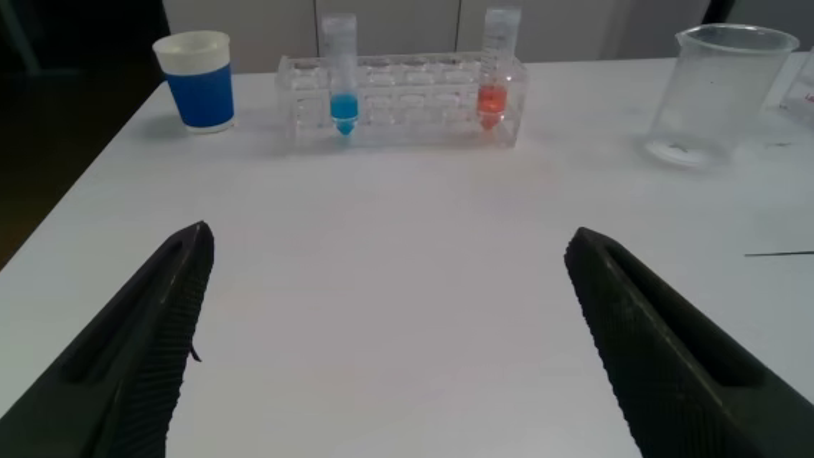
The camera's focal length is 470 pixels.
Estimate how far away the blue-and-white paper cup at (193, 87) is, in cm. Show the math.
Physical span ≈ 10.5 cm
Opposite edges: (190, 32), (197, 131)
Span in the image = √((197 − 190)² + (131 − 32)²) = 99 px
Depth = focal length × physical span ÷ span in the image = 470 × 10.5 ÷ 99 = 49.8 cm
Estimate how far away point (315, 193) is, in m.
0.42
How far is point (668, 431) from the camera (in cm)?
7.5
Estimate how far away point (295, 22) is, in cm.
125.8
